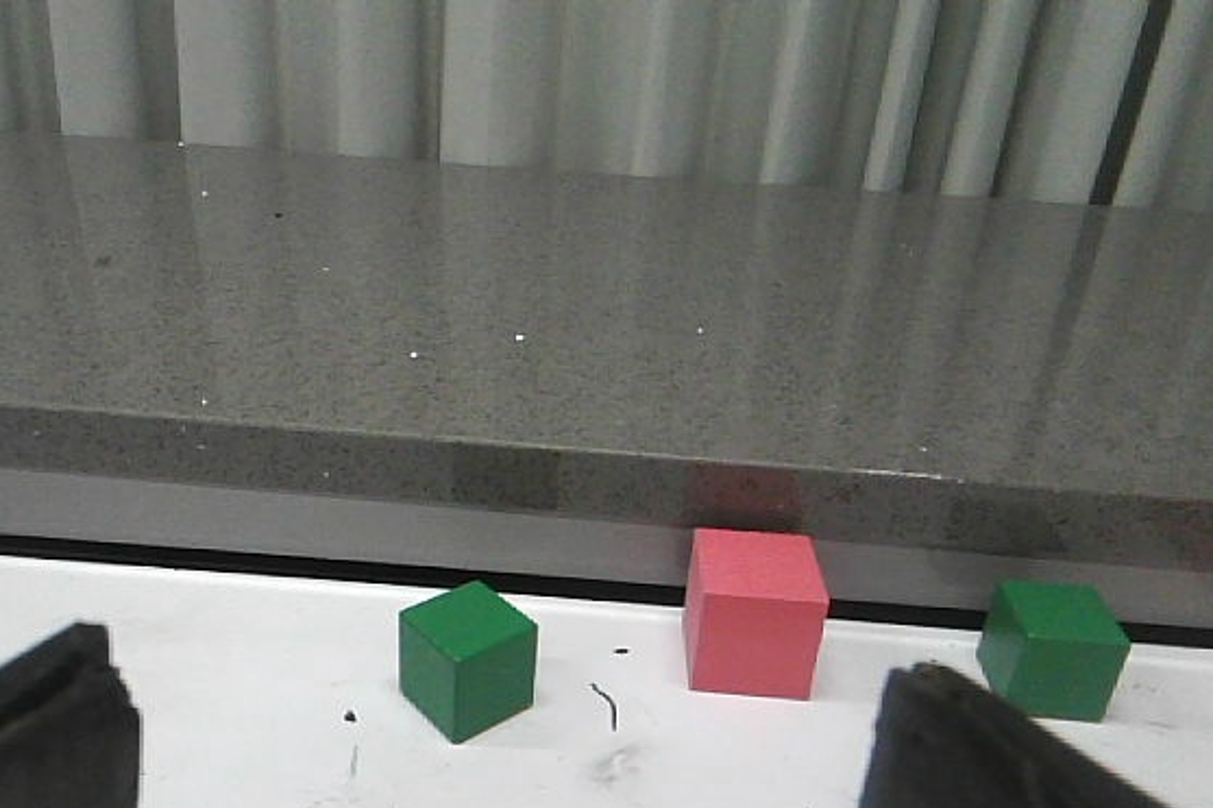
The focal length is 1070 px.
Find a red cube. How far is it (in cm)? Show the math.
Pixel: (756, 593)
Edges: (750, 692), (761, 532)
Apparent span = sqrt((761 - 750)^2 + (692 - 532)^2) = 160 px
Actual span: about 8.2 cm
Depth = focal length * actual span / apparent span = 1070 * 8.2 / 160 = 54.8 cm
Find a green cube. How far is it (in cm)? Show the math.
Pixel: (467, 647)
Edges: (439, 598), (500, 720)
Apparent span = sqrt((500 - 439)^2 + (720 - 598)^2) = 136 px
Actual span: about 6.5 cm
Depth = focal length * actual span / apparent span = 1070 * 6.5 / 136 = 51.1 cm
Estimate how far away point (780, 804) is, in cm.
47.3
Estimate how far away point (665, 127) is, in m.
1.113
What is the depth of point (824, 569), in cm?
58.4
